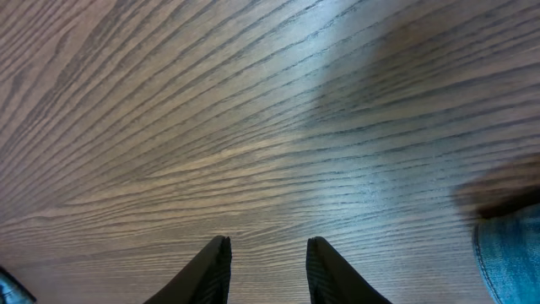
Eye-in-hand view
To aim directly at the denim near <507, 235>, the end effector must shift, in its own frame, down.
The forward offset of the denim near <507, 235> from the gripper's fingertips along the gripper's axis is 0.035 m.
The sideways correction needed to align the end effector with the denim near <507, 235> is 0.120 m right.
